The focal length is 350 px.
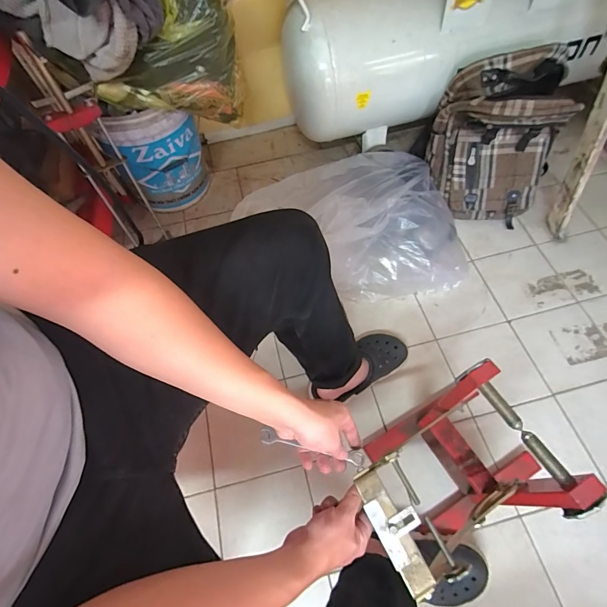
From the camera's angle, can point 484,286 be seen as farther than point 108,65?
Yes

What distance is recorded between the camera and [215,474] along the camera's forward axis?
78.7 cm

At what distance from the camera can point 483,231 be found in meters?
1.021

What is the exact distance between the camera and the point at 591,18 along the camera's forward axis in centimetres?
85.9

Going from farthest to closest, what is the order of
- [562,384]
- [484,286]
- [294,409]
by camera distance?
[484,286] → [562,384] → [294,409]

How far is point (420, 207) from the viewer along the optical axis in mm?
884

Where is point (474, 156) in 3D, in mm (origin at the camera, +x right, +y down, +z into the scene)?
(457, -392, 941)

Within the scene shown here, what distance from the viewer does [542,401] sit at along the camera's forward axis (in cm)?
78.4

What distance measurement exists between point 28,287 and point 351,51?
886 millimetres

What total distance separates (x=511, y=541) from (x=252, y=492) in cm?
51.8

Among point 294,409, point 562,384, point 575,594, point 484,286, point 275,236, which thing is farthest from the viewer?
point 484,286

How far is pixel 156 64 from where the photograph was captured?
2.326 feet

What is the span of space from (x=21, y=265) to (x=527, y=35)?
3.873ft

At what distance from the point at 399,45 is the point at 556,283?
0.709m

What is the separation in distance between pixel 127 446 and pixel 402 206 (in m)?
0.774

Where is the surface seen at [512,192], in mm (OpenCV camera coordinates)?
(563, -299, 950)

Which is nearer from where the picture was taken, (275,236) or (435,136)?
(275,236)

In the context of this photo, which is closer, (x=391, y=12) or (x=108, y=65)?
(x=108, y=65)

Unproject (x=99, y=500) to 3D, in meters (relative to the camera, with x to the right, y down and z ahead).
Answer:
(-0.171, 0.165, 0.295)

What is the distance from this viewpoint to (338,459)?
0.445 m

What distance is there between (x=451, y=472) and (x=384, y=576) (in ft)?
0.880

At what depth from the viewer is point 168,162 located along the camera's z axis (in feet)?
3.232

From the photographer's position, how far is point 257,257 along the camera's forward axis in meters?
0.426
